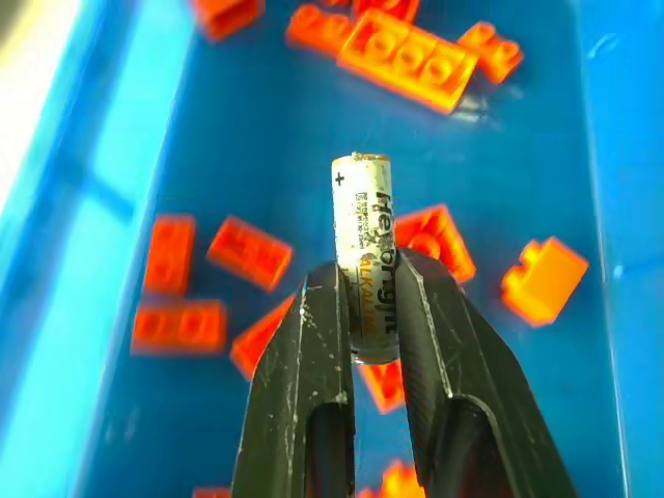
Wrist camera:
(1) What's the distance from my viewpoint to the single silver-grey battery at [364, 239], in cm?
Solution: 9.3 centimetres
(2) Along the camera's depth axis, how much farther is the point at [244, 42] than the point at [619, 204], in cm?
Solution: 2.8 centimetres
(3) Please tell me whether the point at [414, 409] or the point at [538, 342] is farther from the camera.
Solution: the point at [538, 342]
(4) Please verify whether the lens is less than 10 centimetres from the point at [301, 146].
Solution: no
